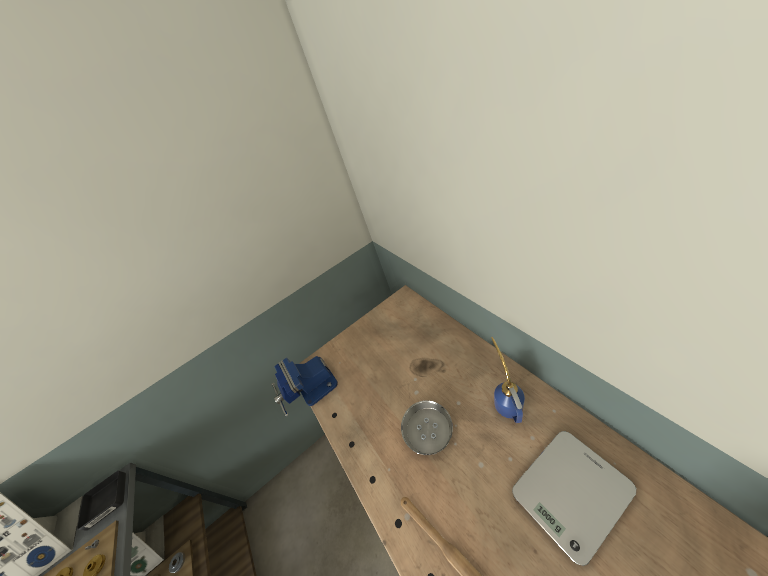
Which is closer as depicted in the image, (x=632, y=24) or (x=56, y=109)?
(x=632, y=24)

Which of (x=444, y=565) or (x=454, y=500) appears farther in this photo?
(x=454, y=500)

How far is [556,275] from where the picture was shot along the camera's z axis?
23.20 inches

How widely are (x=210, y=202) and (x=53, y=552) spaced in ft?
4.182

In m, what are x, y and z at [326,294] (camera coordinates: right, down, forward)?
(-0.273, 0.031, 1.334)

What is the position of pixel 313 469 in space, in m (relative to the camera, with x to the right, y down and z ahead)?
(-0.425, 1.093, 1.690)

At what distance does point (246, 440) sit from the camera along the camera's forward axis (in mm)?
1456

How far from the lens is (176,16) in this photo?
693 mm

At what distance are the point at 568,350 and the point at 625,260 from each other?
0.313 m

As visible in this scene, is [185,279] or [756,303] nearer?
[756,303]

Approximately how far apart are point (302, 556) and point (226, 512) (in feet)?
1.698

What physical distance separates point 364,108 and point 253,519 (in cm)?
209.7

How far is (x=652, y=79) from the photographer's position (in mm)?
320

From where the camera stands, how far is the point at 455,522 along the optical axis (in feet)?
2.223

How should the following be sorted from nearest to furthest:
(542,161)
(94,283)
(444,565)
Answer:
1. (542,161)
2. (444,565)
3. (94,283)

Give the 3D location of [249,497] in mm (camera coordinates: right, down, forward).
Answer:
(-803, 1250, 1675)

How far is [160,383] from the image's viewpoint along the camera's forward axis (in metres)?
1.071

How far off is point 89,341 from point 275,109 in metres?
0.940

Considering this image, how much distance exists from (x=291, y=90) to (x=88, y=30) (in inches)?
17.99

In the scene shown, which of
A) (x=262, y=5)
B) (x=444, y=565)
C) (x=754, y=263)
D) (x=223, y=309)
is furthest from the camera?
(x=223, y=309)

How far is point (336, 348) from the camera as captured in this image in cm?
116.0

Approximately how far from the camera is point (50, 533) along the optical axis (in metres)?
0.929

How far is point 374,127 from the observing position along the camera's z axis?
0.803 meters
